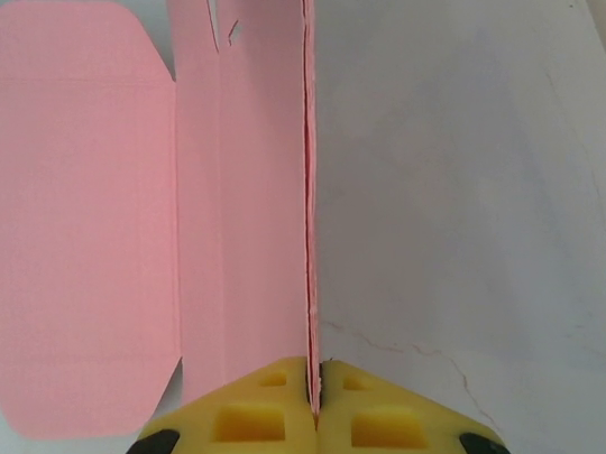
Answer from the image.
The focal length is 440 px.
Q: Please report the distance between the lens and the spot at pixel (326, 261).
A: roughly 27.8 cm
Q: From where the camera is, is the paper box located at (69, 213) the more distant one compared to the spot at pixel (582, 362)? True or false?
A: false
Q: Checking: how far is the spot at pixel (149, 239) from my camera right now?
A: roughly 23.3 cm
